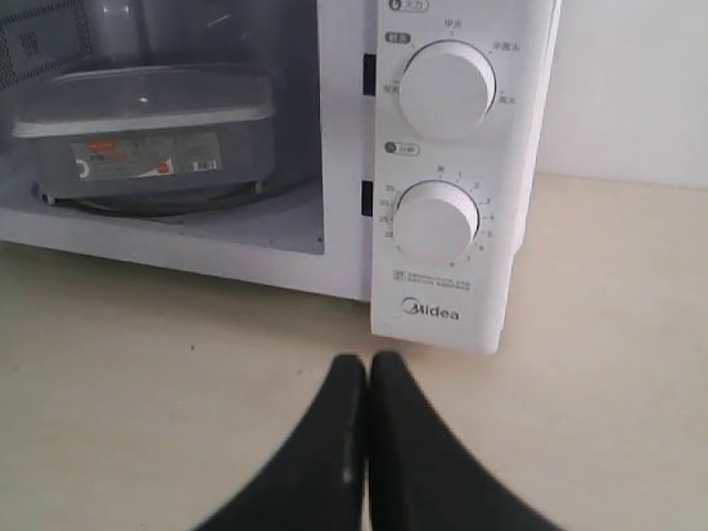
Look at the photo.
Of the point at <584, 406> and the point at <622, 507>, the one with the larger depth is the point at <584, 406>.
The point at <229, 320> sits 462 mm from the camera.
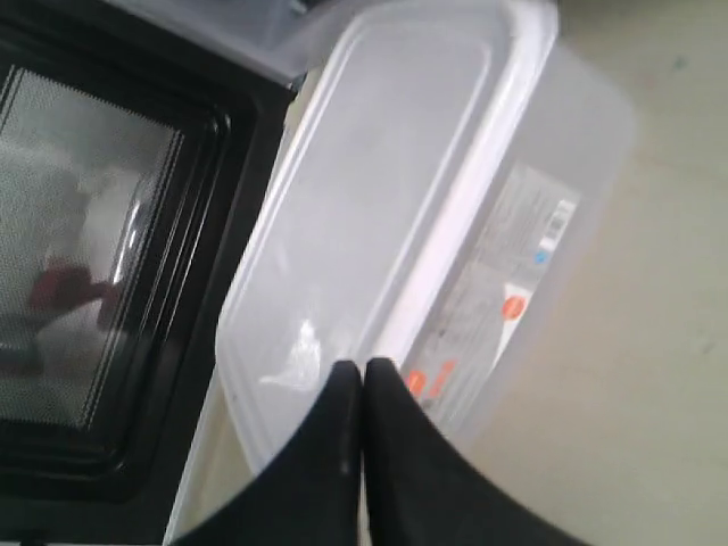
Of the point at <686, 470> and the point at <539, 353>, the one with the larger depth is the point at <539, 353>.
The point at <606, 116> sits 205 mm from the camera.
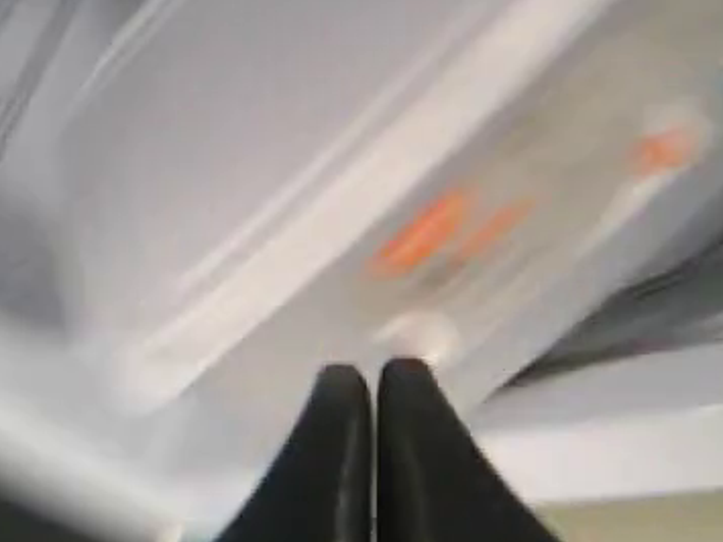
The point at <445, 485> sits 90 mm from the camera.
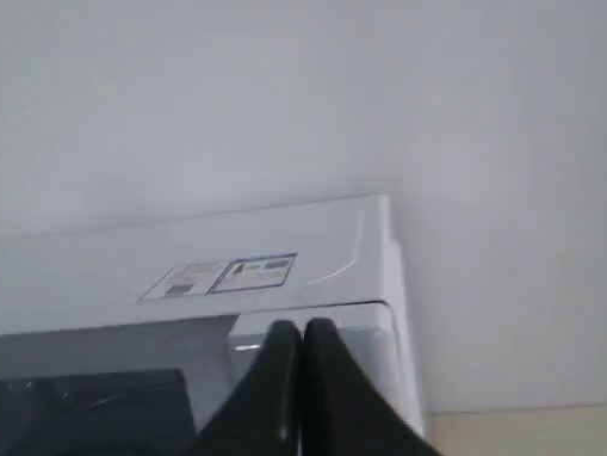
The point at <429, 28> sits 515 mm from the camera.
